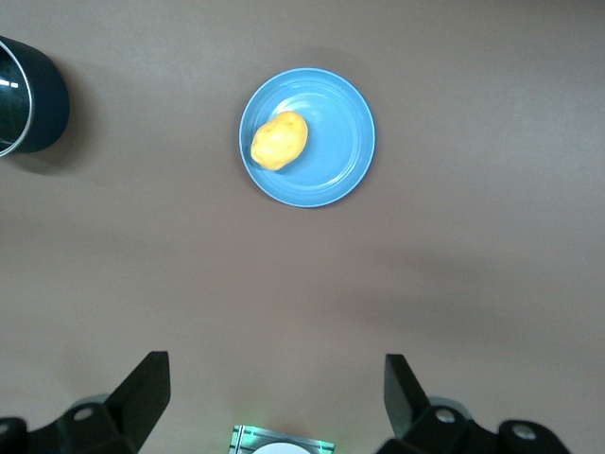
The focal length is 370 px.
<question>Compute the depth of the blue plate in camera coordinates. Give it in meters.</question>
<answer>Around 0.556 m.</answer>
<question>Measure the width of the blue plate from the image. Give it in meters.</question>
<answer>About 0.199 m, judging by the image.</answer>
